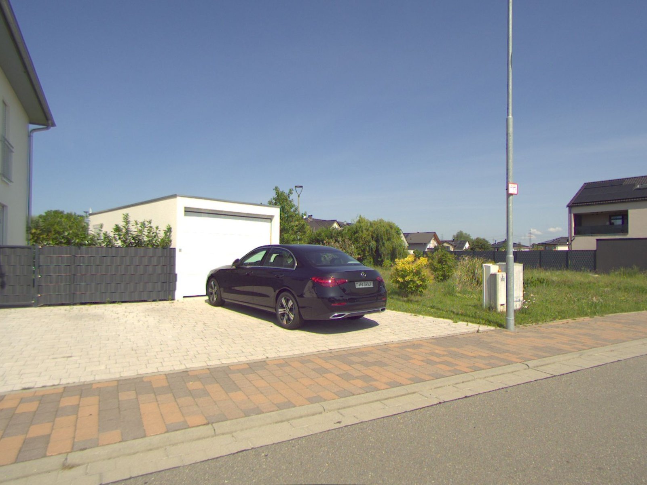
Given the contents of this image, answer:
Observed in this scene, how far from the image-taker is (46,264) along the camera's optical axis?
8.64 m

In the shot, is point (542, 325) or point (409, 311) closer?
point (542, 325)

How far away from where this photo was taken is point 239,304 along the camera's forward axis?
909 centimetres

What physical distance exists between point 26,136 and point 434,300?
14198mm

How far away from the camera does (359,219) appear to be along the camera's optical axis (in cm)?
5369

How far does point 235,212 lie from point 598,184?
43686 millimetres

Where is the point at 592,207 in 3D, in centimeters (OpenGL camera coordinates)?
(2683, 337, -3960)

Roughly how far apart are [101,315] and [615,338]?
8.99 m

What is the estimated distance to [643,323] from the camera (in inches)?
303

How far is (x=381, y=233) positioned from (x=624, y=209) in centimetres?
2482

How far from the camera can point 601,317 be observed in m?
8.39

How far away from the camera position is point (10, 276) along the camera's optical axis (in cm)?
838

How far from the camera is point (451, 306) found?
919 cm

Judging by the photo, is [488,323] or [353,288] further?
[488,323]

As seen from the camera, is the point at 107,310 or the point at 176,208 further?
the point at 176,208

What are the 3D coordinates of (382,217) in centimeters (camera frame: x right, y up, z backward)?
(787, 319, -5333)

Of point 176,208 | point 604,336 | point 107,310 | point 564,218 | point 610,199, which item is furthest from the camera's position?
point 564,218

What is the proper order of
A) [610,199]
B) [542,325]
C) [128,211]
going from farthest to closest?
[610,199] > [128,211] > [542,325]

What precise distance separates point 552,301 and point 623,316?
1.75 m

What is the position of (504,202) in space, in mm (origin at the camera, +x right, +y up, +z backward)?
(3340, 718, -7352)

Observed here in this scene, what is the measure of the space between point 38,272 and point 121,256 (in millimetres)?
1604

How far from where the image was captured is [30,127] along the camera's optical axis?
13.7 metres

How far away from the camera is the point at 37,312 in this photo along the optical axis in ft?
24.8
